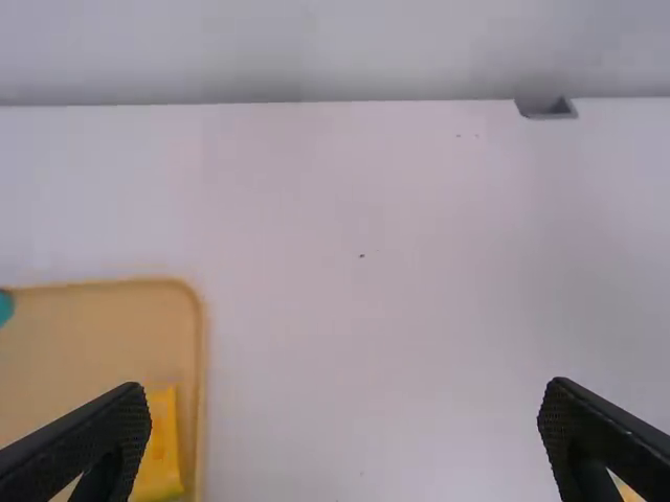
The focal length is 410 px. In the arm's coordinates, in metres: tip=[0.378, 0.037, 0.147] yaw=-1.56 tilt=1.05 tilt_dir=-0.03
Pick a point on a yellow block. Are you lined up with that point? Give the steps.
Yellow block: at (160, 451)
Spot straight below the gripper: (327, 478)
Error right in the picture ≈ -0.094 m
Error up in the picture ≈ 0.011 m
Picture right, in the arm's axes = (cos(yaw), sin(yaw)) = (cos(-1.56), sin(-1.56)) = (0.011, -1.000)
Picture up, in the arm's axes = (-sin(yaw), cos(yaw)) = (1.000, 0.011)
Move = error right * picture right + error up * picture up = -0.094 * (0.011, -1.000) + 0.011 * (1.000, 0.011) = (0.010, 0.094) m
Goal = tip + move = (0.378, 0.037) + (0.010, 0.094) = (0.388, 0.131) m
Length of the move = sqrt(0.010^2 + 0.094^2) = 0.095 m
Lined up (within 0.02 m)? 0.095 >= 0.02, so no
